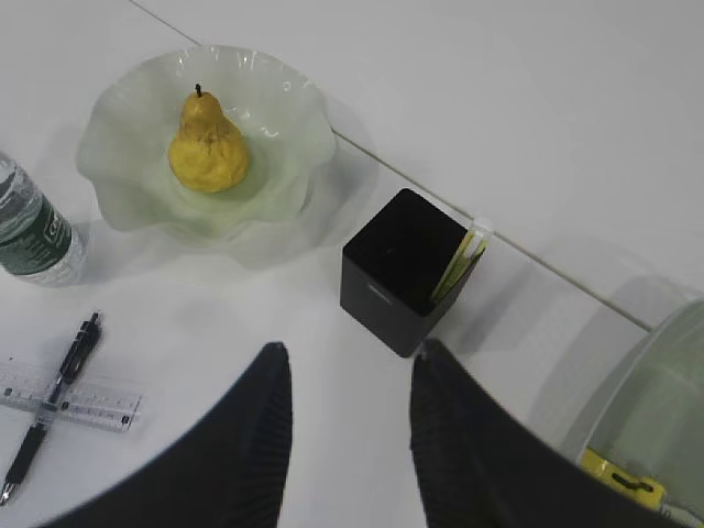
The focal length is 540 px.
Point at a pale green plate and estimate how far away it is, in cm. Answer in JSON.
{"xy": [275, 105], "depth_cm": 53.0}
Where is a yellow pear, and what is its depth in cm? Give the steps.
Location: (209, 158)
Endpoints: (181, 115), (230, 186)
Span in pixels = sqrt((230 - 181)**2 + (186 - 115)**2) = 86 px
Physical span ~ 7.1 cm
Distance = focal length * physical span / span in pixels = 540 * 7.1 / 86 = 44.6 cm
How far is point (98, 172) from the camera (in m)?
0.46
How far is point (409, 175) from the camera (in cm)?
52.6
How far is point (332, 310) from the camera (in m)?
0.46
